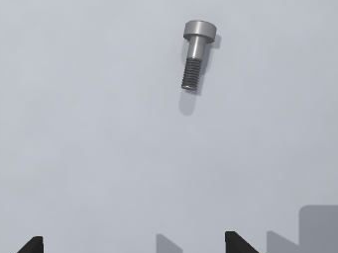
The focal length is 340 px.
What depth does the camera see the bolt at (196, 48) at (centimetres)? ~24.4 centimetres
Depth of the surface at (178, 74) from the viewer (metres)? ~0.260 metres
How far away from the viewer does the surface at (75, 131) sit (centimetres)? ~25.2 centimetres
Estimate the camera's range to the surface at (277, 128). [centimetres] ~26.6 centimetres
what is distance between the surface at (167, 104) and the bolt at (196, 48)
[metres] ~0.047 metres
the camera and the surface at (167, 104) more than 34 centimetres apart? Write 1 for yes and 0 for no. 0
